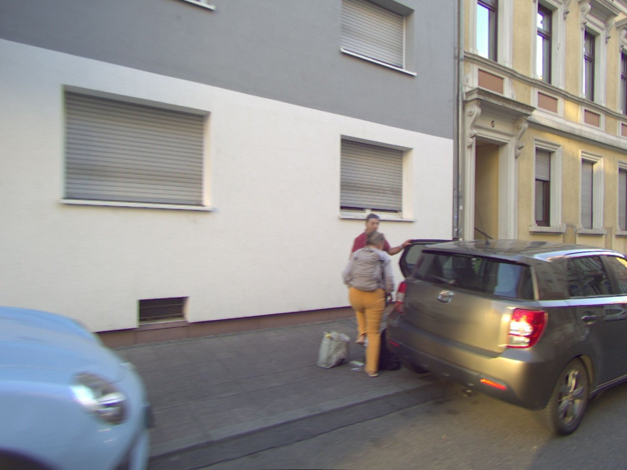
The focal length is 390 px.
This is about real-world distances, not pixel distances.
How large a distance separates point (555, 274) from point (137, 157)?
4.98 meters

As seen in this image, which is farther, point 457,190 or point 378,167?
point 457,190

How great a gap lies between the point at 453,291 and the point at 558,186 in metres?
9.47

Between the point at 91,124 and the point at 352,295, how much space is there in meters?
3.87

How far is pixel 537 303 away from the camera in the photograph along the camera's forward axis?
9.97ft

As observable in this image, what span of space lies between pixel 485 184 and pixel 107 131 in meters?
8.66

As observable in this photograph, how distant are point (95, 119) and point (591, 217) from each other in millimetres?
13556

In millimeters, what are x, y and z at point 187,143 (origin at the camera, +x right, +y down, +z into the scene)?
(-1804, -1253, 5513)

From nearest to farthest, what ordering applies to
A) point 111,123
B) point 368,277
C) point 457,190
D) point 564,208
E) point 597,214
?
point 368,277
point 111,123
point 457,190
point 564,208
point 597,214

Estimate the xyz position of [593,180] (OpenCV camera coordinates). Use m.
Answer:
(8.69, -1.62, 12.10)

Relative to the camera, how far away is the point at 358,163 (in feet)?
23.7

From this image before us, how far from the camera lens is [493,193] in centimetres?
973

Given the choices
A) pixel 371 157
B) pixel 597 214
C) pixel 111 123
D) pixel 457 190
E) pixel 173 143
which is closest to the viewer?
pixel 111 123

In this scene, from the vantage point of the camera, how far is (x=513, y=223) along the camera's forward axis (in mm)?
9596

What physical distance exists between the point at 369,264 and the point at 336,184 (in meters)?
2.71

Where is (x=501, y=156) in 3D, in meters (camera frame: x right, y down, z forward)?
(4.59, -1.85, 9.48)

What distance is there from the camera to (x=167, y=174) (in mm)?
5347

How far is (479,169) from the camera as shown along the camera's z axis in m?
10.1

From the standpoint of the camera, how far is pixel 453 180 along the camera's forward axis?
8.26m

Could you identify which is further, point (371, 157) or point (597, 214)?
point (597, 214)

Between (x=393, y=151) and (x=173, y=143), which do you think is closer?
(x=173, y=143)

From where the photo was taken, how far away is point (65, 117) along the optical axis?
4.71 meters

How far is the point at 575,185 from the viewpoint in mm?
11359
